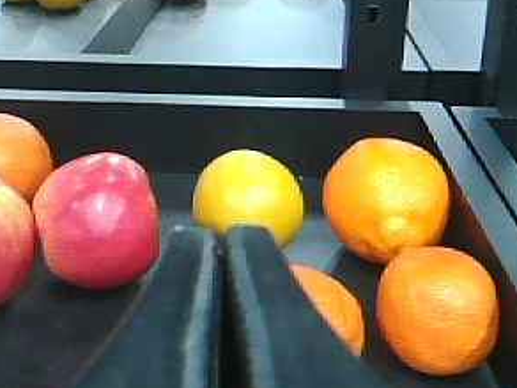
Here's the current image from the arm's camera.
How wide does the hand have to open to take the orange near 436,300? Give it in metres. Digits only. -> 0.072
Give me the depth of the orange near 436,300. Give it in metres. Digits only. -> 0.530
